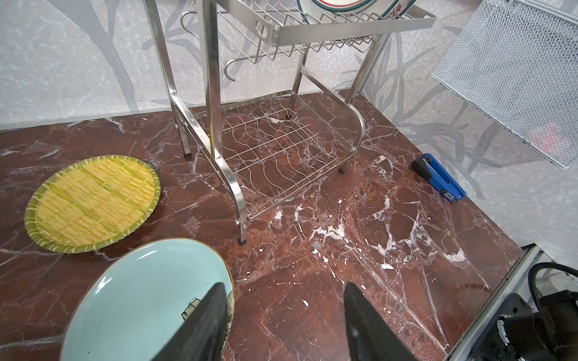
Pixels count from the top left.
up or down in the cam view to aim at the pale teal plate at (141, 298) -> Down.
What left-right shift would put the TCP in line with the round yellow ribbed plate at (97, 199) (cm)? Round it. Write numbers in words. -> Left: thirty-three centimetres.
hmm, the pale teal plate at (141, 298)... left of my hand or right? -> Left.
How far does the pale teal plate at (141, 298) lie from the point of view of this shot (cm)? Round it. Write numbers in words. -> Twenty-nine centimetres.
